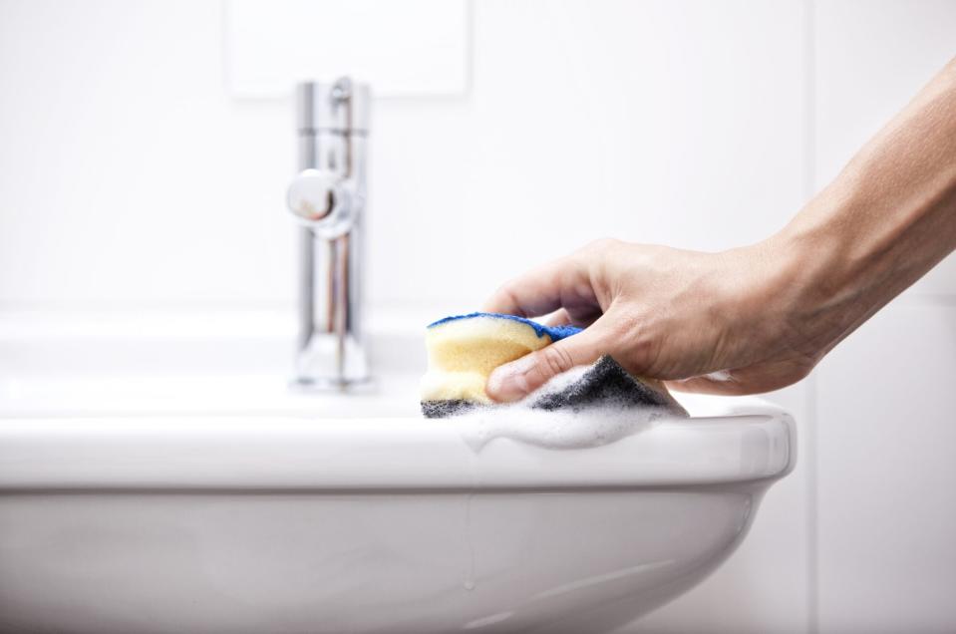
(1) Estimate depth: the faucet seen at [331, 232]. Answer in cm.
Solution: 70.7 centimeters.
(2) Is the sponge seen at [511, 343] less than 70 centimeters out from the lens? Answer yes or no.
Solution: Yes.
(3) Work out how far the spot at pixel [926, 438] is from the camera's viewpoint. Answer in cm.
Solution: 75.2 centimeters.
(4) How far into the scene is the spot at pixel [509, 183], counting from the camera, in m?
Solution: 0.785 meters.
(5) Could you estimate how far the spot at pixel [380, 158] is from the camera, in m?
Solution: 0.789 meters.
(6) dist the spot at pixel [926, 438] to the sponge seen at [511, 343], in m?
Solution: 0.341 meters.
